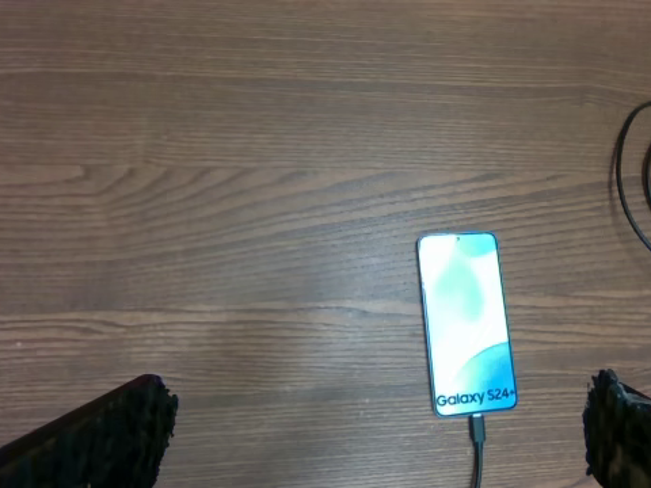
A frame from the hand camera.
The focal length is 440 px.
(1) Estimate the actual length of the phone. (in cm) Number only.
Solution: 15.7
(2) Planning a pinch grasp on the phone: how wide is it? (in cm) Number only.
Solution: 7.5
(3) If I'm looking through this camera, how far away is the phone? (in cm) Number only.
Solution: 38.0
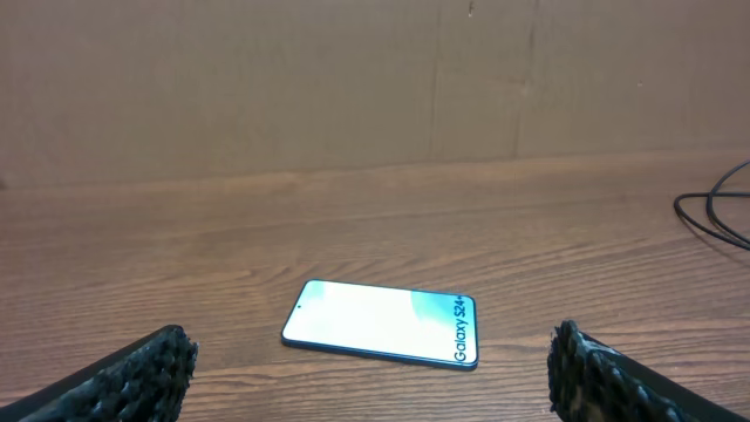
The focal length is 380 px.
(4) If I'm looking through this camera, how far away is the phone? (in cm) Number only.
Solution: 31.6
